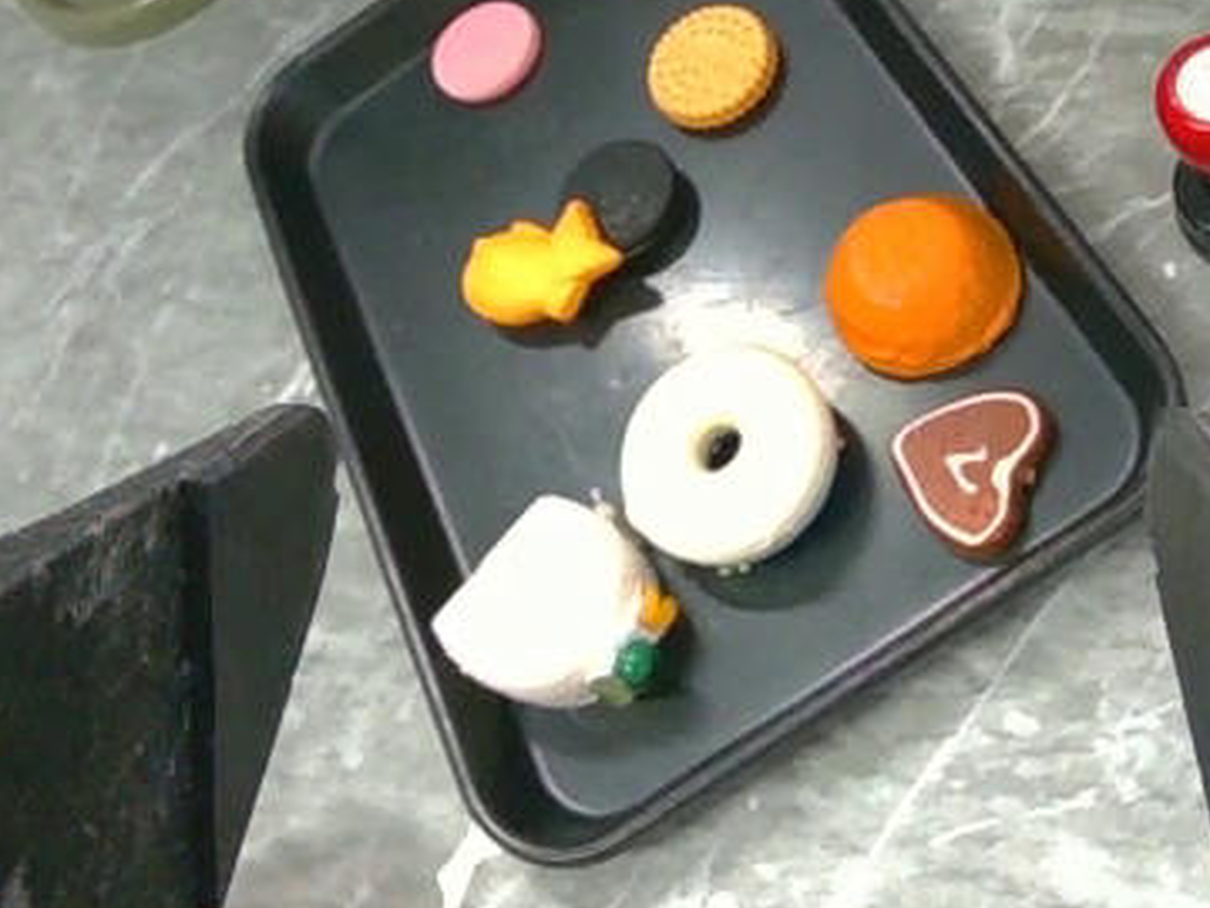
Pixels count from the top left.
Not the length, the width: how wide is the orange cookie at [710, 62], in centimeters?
Approx. 4.8 cm.
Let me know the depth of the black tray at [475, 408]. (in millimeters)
Approx. 510 mm.
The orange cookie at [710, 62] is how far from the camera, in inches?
Approx. 20.7 in.
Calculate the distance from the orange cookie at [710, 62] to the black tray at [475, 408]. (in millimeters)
Approx. 148 mm.
